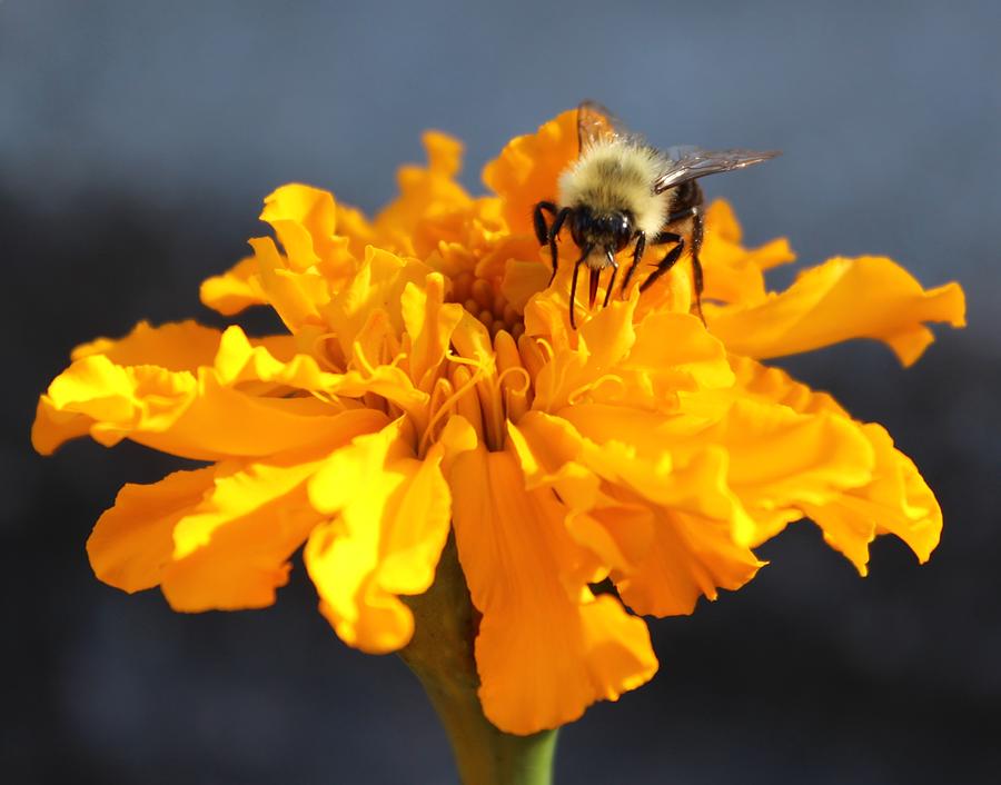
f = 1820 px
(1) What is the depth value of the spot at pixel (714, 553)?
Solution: About 3 inches.
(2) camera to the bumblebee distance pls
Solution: About 4 inches.
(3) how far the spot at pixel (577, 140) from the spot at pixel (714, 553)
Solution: About 1 inch.
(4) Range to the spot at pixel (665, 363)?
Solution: About 4 inches.
